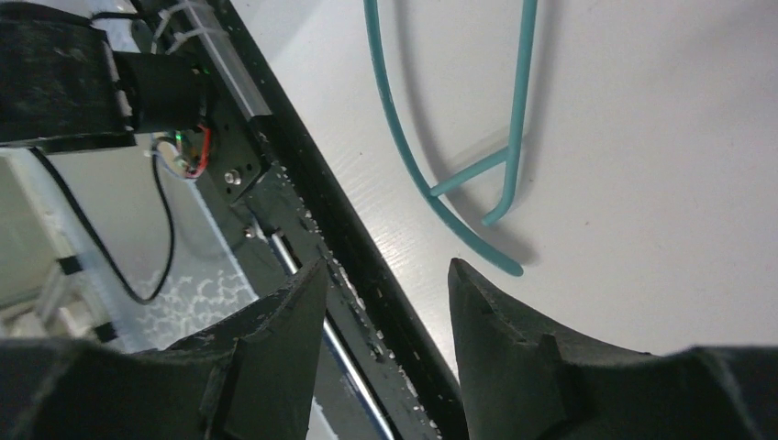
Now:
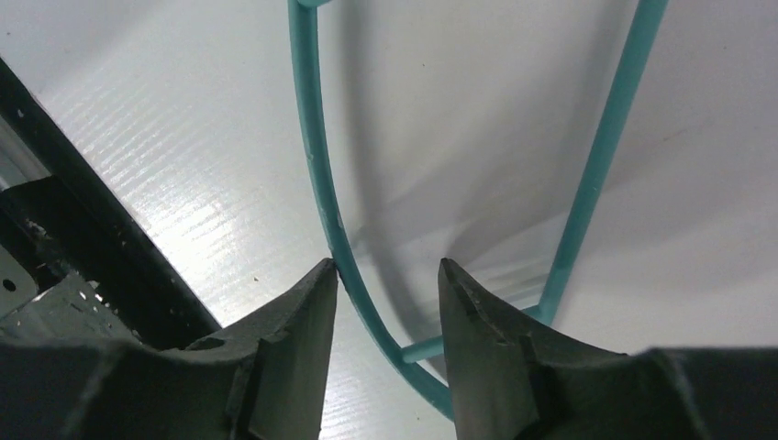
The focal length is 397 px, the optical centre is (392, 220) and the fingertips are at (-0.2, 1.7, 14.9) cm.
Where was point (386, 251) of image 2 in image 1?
[425, 127]
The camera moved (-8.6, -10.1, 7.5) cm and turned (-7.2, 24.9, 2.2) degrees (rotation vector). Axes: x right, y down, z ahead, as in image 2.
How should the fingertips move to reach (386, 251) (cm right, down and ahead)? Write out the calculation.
Match in image 1: (425, 127)
Lens distortion: small
Corrected for the turn = (425, 127) rotated by (7.2, -24.9, -2.2) degrees = (239, 66)
Disparity in y = 66 − 251 = -185 px
Pixels from centre = 66 − 220 = -154 px
Depth = (focal length × move down − pixels from centre × move ahead) / disparity = (397 × (-10.1) − (-154) × 7.5) / (-185) = (-4009.7 − (-1155)) / (-185) = -2854.7 / (-185) = 15.4 cm
Right of the camera = (x − centre x) × depth / focal length = (386 − 392) × 15.4 / 397 = -0.2 cm
Down from the camera = (y − centre y) × depth / focal length = (251 − 220) × 15.4 / 397 = 1.2 cm
Offset = (right, down, depth) − fingertips = (-0.2, 1.2, 15.4) − (-0.2, 1.7, 14.9) = (0.0, -0.5, 0.5) cm
Is that point where the fingertips would close? maybe
